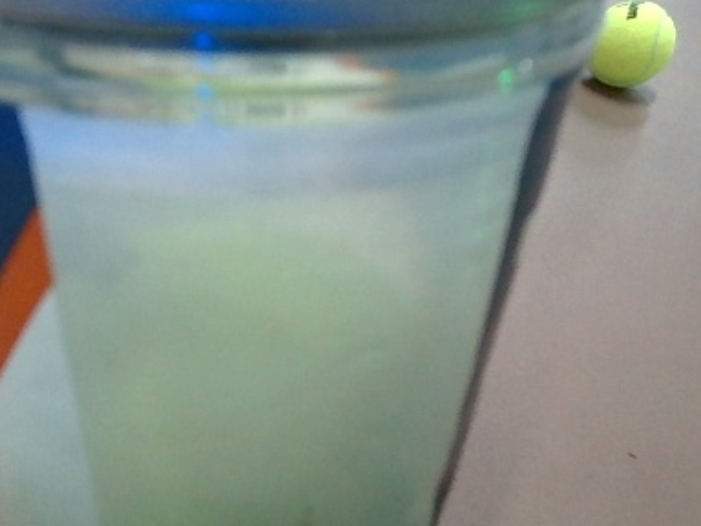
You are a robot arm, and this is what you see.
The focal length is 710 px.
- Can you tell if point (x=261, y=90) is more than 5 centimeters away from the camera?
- yes
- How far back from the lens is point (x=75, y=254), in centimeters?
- 7.3 centimeters
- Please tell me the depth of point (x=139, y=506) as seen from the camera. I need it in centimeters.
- 8.7 centimeters
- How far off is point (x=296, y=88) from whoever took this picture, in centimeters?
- 7.1 centimeters
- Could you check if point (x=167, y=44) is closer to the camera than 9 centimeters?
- yes
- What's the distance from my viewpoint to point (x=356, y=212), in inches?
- 3.1 inches
